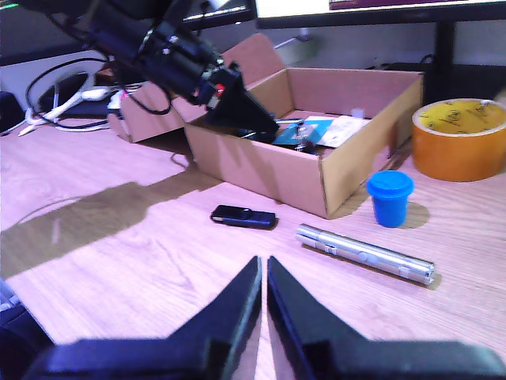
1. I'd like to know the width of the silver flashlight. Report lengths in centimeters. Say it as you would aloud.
two centimetres
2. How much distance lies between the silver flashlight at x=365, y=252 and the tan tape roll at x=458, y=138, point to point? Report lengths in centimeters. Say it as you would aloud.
fourteen centimetres
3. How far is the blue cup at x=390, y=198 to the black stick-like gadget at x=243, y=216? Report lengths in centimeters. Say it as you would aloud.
fourteen centimetres
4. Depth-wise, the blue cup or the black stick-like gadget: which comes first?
the blue cup
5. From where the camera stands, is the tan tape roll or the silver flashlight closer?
the silver flashlight
